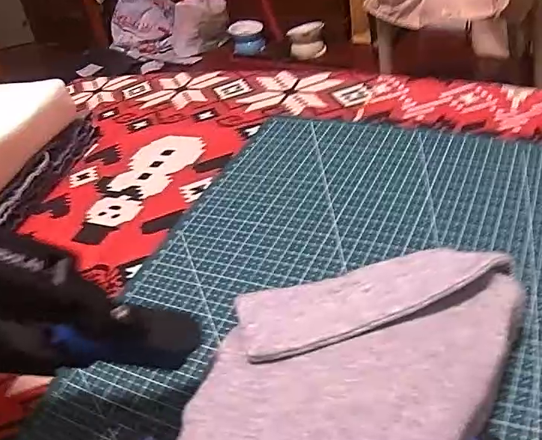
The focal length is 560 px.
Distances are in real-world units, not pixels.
The vector from pixel 437,406 to pixel 405,119 has a length of 30.4 cm.
The distance between the camera and pixel 154,24 comes out to 219.9 cm.
Pixel 398,120 lies at roughly 45.5 cm from the camera.
Pixel 398,120 lies at a distance from pixel 312,109 of about 8.2 cm.
